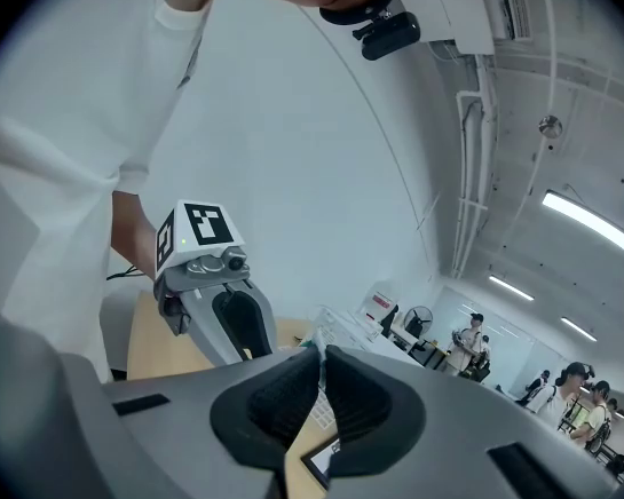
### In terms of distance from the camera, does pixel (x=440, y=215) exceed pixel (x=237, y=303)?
Yes.

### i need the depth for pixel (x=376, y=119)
0.98 metres.

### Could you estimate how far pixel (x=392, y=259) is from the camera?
1.88 metres.

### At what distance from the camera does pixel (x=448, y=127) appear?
1.64 metres.

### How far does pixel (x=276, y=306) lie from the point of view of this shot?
1.07 metres.

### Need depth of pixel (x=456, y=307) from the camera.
3.99 metres.

